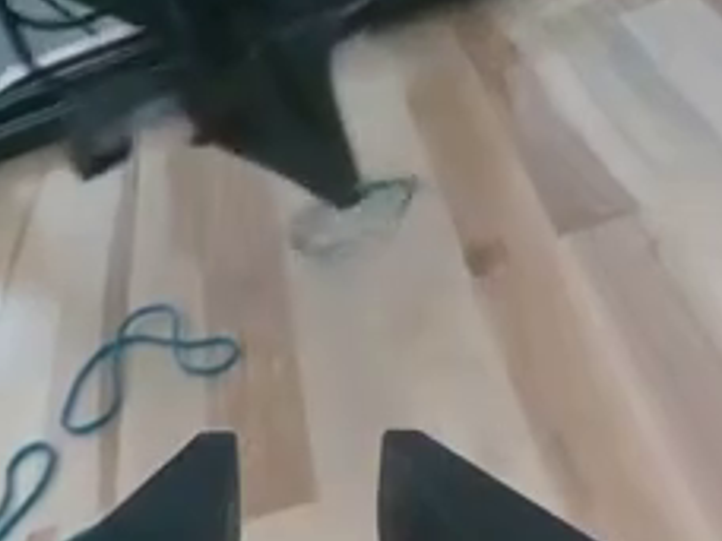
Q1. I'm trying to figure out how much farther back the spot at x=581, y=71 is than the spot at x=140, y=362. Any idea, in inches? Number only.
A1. 3.5

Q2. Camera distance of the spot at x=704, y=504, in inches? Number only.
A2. 14.5

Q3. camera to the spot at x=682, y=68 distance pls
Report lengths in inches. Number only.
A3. 22.6

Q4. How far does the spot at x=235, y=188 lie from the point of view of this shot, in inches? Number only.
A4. 24.2

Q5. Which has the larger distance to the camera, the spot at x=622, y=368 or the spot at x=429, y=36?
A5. spot at x=429, y=36

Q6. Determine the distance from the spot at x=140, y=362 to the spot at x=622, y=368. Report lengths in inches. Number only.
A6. 9.1

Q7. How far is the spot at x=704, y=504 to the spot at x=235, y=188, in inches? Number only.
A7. 13.3

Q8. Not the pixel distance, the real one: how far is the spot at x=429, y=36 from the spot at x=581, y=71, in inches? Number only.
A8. 4.9

